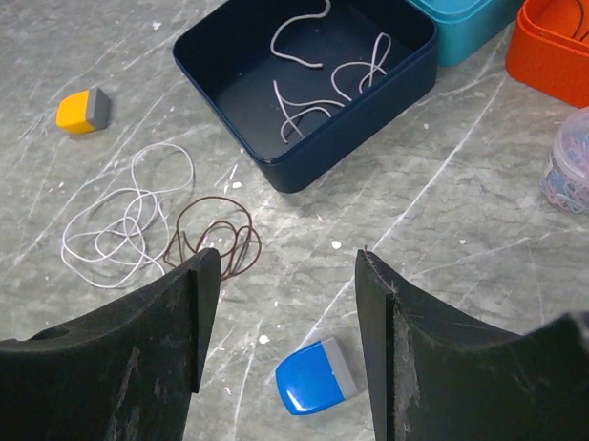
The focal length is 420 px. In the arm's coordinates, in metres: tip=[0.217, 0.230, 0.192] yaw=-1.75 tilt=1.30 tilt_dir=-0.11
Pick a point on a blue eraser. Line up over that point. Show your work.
Blue eraser: pixel (317, 388)
Spot straight below the gripper: (357, 331)
Offset right in the image ~ -0.026 m
Offset up in the image ~ -0.039 m
Image right, in the arm's axes = (cos(yaw), sin(yaw)) = (cos(-1.75), sin(-1.75)) = (-0.178, -0.984)
Image up, in the arm's axes = (-sin(yaw), cos(yaw)) = (0.984, -0.178)
Move = offset right * image right + offset up * image up = -0.026 * (-0.178, -0.984) + (-0.039) * (0.984, -0.178) = (-0.034, 0.033) m
New position = tip + move = (0.217, 0.230) + (-0.034, 0.033) = (0.183, 0.263) m
Distance to move = sqrt((-0.034)**2 + 0.033**2) = 0.047 m
Lined up before moving (within 0.02 m)? 0.047 >= 0.02, so no
